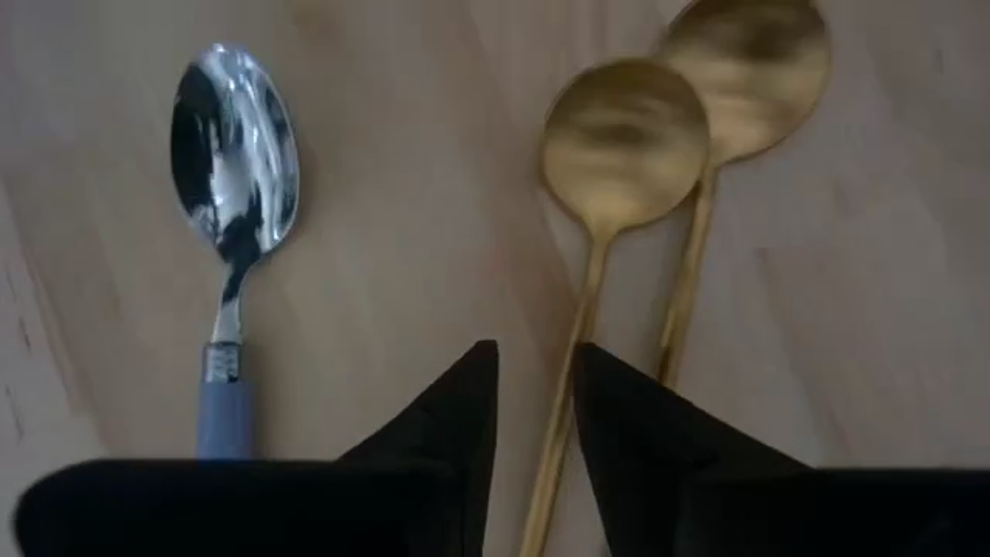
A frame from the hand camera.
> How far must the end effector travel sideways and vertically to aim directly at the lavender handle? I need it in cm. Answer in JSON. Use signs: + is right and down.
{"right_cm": -8.4, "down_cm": 3.1}
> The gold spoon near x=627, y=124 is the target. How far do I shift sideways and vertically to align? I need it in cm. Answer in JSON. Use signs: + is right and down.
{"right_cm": 2.3, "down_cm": -5.0}
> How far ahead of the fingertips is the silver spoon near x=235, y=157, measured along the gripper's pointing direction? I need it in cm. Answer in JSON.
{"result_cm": 3.3}
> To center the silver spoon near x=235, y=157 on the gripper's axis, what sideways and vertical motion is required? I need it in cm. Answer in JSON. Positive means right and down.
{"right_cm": -7.7, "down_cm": -4.2}
